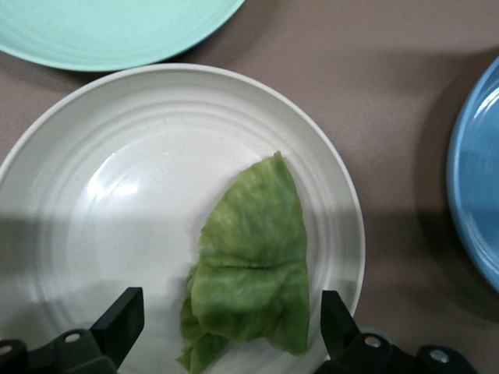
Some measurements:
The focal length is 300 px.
> find the forward offset of the blue plate near (x=473, y=152) from the fingertips along the gripper's pointing direction
Measure in metres. Leave out the unit.
0.033
> How far must I translate sideways so my jaws align with the blue plate near (x=473, y=152)? Measure in metres.
right: 0.151
> Going by the picture from the wrist, should the gripper shift up or shift down to point at the blue plate near (x=473, y=152)?
up
